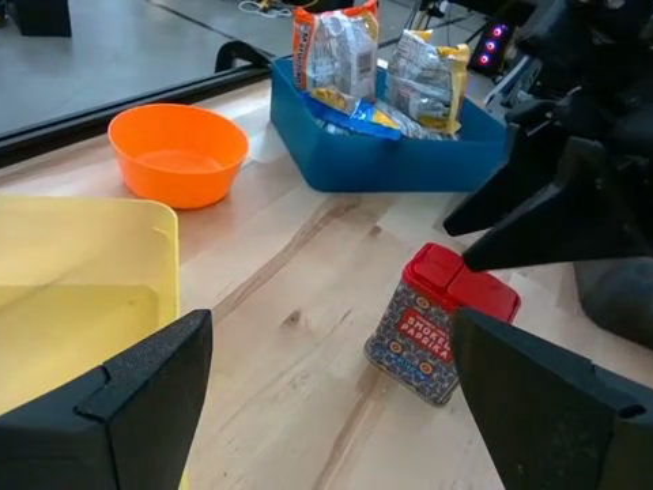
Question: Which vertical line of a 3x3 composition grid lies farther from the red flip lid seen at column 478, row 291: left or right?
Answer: left

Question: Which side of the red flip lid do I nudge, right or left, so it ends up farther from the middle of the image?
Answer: left

